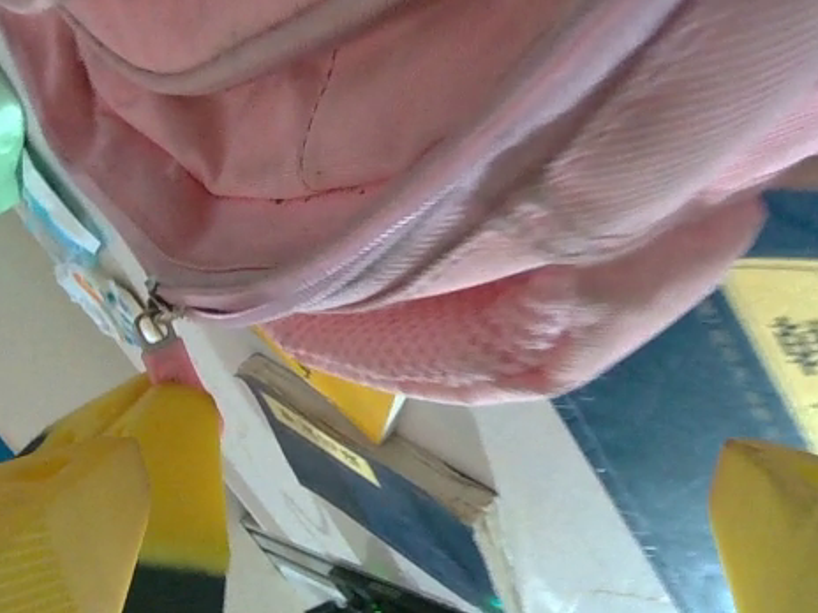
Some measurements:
Q: Is the yellow book @ (371, 409) within 500 mm of the gripper fingertips along a straight line? True or false?
A: True.
Q: Is the gripper horizontally offset to the right of the blue book @ (394, 488)? True or false?
A: True.
